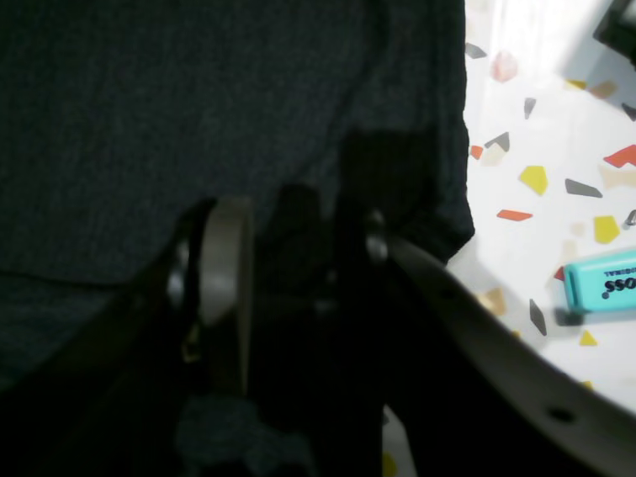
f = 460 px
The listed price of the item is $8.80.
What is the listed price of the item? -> The price is $8.80.
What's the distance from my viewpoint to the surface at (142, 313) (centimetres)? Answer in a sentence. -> I'd say 7.6 centimeters.
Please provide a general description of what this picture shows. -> The picture shows dark fabric spread over a white surface with a colourful speckled pattern, with a turquoise object bearing lettering at the right edge and blurred dark gripper parts in the foreground.
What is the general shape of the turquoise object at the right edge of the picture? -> Its visible part is roughly rectangular with rounded corners.
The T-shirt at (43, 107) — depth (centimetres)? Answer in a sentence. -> That's 18.8 centimeters.
